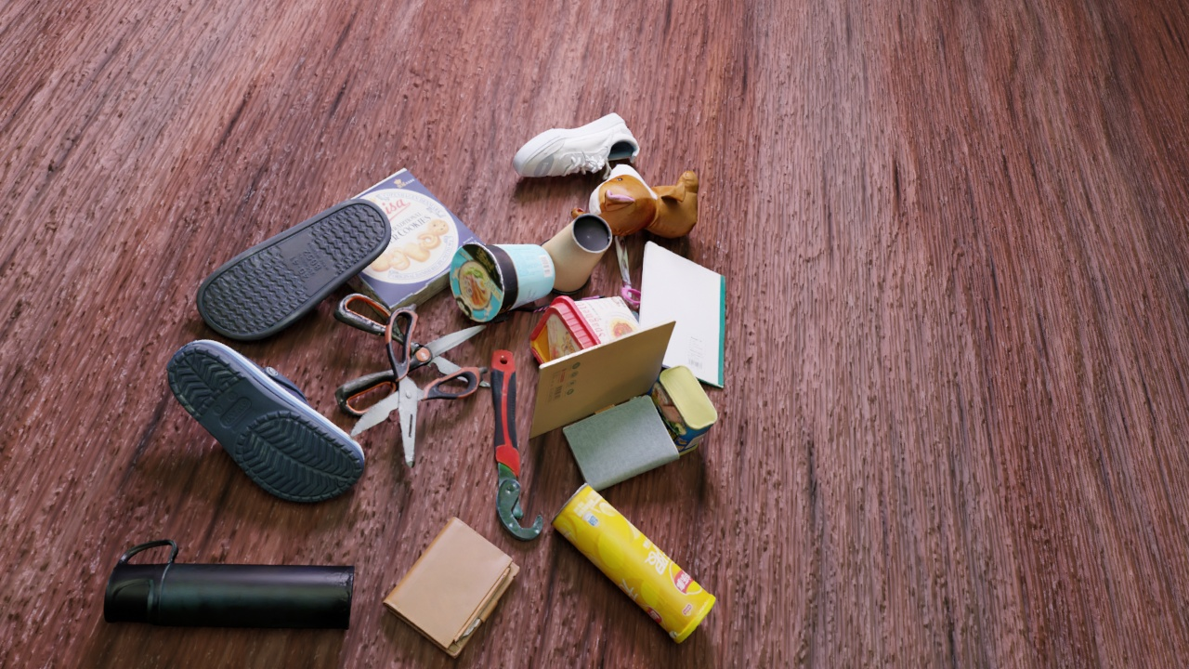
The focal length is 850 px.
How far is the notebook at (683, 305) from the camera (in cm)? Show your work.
Opposite edges: (647, 241), (722, 387)
True size across the view ≈ 24.9 cm
Apparent size = √((722 - 647)² + (387 - 241)²) = 164 px
Depth = focal length · true size / apparent size = 850 · 24.9 / 164 = 129.1 cm
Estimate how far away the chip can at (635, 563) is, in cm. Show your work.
Opposite edges: (568, 500), (700, 624)
True size across the view ≈ 22.3 cm
Apparent size = √((700 - 568)² + (624 - 500)²) = 181 px
Depth = focal length · true size / apparent size = 850 · 22.3 / 181 = 104.7 cm
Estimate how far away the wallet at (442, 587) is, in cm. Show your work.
Opposite edges: (490, 542), (419, 632)
True size across the view ≈ 13.5 cm
Apparent size = √((490 - 419)² + (632 - 542)²) = 115 px
Depth = focal length · true size / apparent size = 850 · 13.5 / 115 = 99.8 cm
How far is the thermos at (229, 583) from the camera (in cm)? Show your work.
Opposite edges: (109, 578), (351, 599)
True size across the view ≈ 26.2 cm
Apparent size = √((351 - 109)² + (599 - 578)²) = 243 px
Depth = focal length · true size / apparent size = 850 · 26.2 / 243 = 91.6 cm
